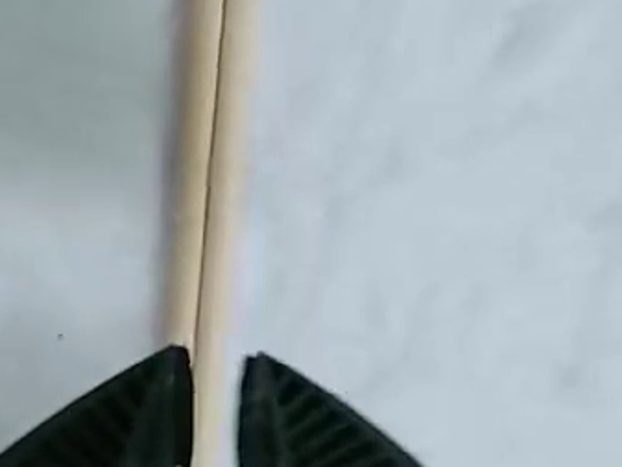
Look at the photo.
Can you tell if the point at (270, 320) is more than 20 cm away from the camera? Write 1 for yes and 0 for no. 0
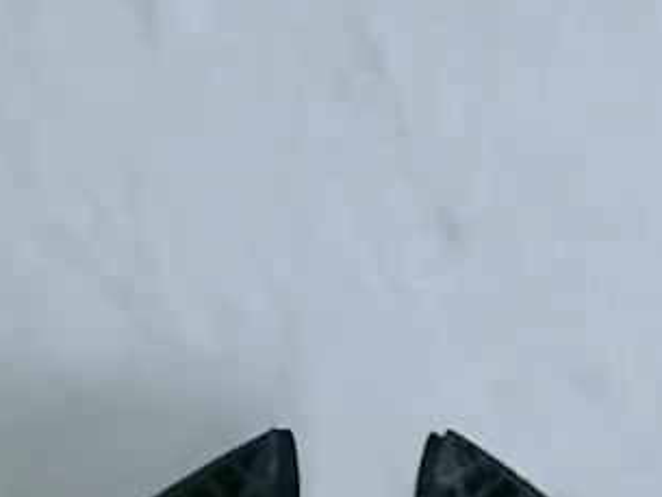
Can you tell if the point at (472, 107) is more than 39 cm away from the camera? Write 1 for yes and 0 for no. 0
